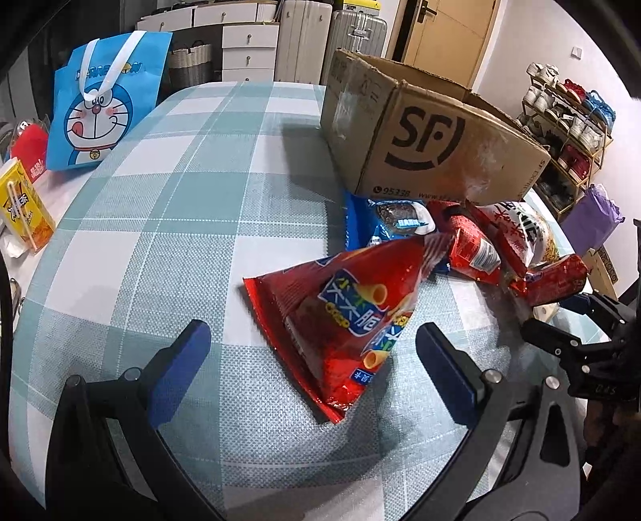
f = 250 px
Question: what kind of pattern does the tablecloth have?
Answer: it has a checked pattern in blue-green and white.

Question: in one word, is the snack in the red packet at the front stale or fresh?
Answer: unknown

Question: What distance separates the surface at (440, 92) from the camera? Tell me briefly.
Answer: Approximately 0.303 m.

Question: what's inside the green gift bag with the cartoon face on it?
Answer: the bag's blue, and its contents aren't visible

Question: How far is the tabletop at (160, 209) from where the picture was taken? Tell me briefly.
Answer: 0.212 m, roughly.

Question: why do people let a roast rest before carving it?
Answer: resting helps the meat hold on to its juices when you slice it.

